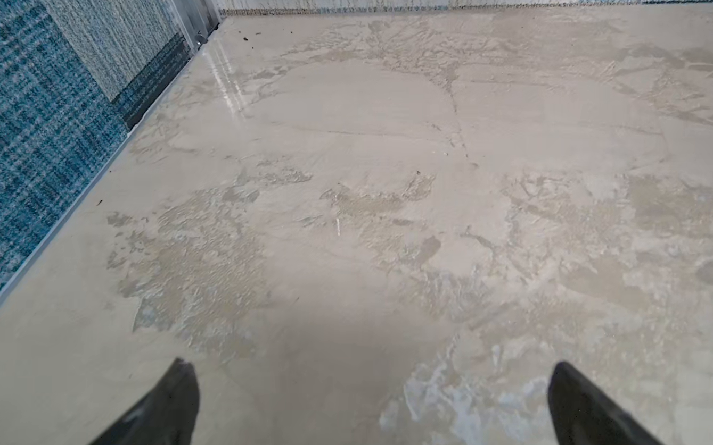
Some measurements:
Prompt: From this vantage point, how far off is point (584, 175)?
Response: 21.4 cm

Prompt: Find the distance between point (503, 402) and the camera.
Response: 15.8 cm

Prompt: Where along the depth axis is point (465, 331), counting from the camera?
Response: 17.5 cm

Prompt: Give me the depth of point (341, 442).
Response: 16.0 cm

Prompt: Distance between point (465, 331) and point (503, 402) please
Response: 3.0 cm

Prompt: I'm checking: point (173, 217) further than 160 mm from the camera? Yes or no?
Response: Yes

